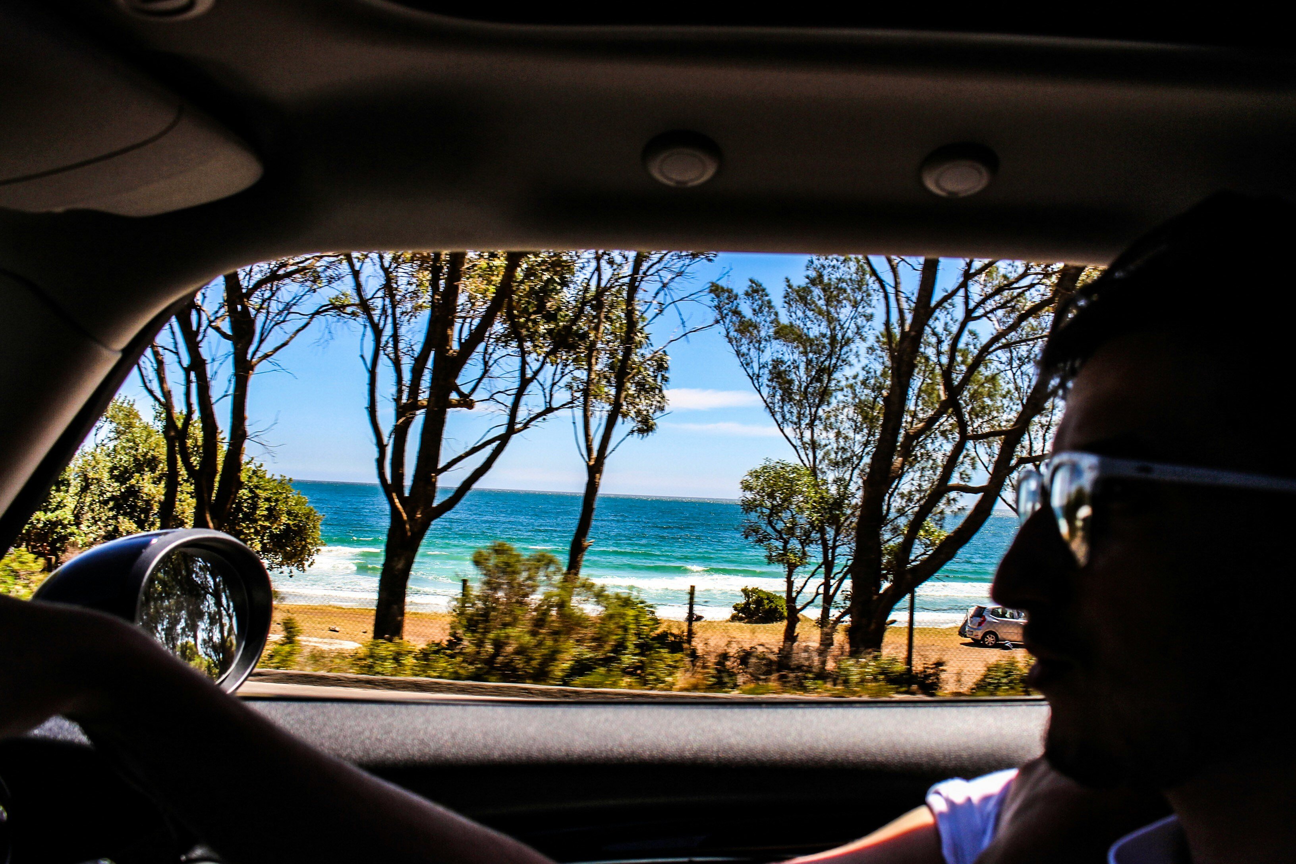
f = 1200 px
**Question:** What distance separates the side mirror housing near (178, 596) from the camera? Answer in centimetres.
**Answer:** 114.5 cm

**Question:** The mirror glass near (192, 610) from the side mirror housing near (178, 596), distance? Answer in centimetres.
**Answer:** 2.6 cm

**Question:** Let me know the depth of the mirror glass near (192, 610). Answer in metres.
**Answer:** 1.165 m

